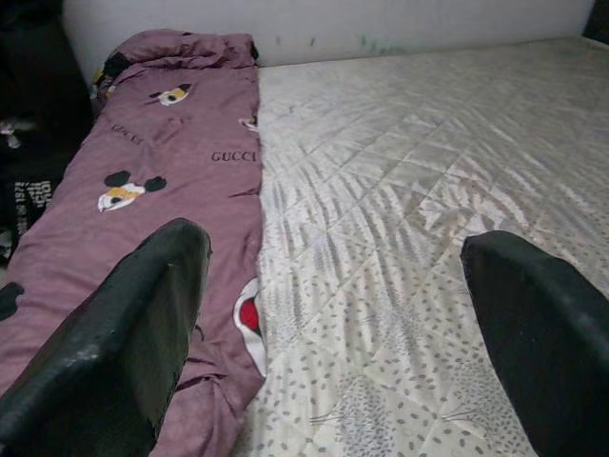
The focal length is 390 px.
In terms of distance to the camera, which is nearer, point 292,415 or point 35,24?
point 292,415

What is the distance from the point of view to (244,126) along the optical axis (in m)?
0.954

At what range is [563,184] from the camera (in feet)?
2.478

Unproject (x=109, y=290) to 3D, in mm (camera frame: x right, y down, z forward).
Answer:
(-33, 11, 66)

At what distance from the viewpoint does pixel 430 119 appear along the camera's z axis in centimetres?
100.0

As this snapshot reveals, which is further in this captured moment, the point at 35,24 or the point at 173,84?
the point at 173,84

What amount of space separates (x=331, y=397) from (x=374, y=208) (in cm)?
37.3

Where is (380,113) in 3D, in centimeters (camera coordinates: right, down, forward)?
(20.1, -29.9, 104.5)

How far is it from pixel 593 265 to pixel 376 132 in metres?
0.535

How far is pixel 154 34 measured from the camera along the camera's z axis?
125.7cm

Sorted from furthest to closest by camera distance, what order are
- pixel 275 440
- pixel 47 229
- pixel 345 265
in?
pixel 47 229 > pixel 345 265 > pixel 275 440

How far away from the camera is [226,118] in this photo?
99.1cm

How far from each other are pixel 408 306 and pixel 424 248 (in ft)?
0.407

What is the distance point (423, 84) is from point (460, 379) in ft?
3.214

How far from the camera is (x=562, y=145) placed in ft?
2.869

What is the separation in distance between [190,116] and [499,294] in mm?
1037

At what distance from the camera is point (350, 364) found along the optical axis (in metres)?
0.488

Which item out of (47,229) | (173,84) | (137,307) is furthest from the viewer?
(173,84)

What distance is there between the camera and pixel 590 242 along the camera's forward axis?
0.630m

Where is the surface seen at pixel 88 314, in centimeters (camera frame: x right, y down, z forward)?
(-3.4, 1.4, 6.1)

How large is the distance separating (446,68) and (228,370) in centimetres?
124.7

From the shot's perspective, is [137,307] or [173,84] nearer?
[137,307]

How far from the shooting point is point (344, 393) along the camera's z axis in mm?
458
